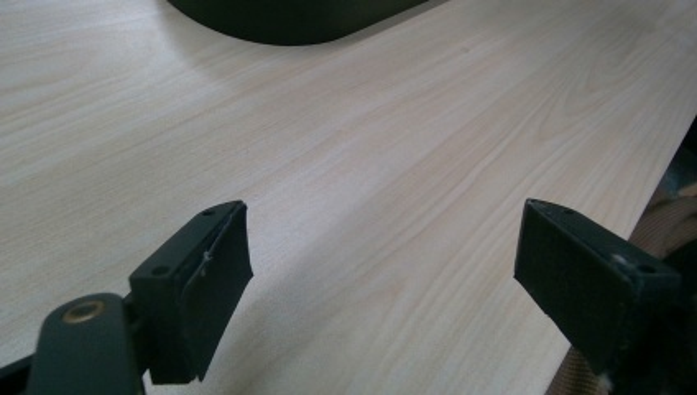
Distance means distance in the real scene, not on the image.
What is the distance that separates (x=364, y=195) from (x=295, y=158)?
3.7cm

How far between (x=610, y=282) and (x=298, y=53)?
19.0cm

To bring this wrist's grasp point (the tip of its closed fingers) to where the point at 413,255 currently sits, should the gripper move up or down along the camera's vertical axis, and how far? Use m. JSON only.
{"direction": "down", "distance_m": 0.019}

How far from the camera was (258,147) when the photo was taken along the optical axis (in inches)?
6.71

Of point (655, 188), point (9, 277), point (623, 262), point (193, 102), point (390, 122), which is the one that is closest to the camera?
point (623, 262)

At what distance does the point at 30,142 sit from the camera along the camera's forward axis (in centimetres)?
14.5

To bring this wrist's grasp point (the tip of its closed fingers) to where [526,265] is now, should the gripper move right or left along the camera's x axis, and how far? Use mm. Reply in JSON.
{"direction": "right", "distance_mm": 38}

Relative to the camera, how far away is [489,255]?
0.171 m

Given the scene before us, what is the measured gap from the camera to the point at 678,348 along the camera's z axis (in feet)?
0.195

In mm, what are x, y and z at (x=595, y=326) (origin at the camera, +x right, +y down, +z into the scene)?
(49, 26, 70)

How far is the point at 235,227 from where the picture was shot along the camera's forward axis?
0.299 feet

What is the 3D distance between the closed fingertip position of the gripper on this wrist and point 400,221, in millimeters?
57

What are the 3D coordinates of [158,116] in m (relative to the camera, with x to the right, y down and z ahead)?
(-0.089, -0.038, 0.165)

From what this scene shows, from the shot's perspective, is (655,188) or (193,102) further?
(655,188)

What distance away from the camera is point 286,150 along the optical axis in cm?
17.3

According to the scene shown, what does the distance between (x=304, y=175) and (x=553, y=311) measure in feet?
0.380

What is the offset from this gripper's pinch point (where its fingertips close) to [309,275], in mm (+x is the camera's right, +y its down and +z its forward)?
(-25, 24, 33)

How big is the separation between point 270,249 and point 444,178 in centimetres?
9.7

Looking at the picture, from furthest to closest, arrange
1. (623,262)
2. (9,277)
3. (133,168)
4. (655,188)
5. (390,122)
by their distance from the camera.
(655,188) > (390,122) > (133,168) > (9,277) > (623,262)

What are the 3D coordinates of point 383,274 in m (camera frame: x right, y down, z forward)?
(0.015, 0.033, 0.154)

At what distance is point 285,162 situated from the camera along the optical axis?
0.170m

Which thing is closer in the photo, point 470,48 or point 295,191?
point 295,191

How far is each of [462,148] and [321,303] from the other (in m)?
0.119

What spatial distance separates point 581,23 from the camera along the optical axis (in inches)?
12.30

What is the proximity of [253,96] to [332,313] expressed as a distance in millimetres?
116

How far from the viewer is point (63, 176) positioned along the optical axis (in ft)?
0.465

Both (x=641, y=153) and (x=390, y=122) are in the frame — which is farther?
(x=641, y=153)
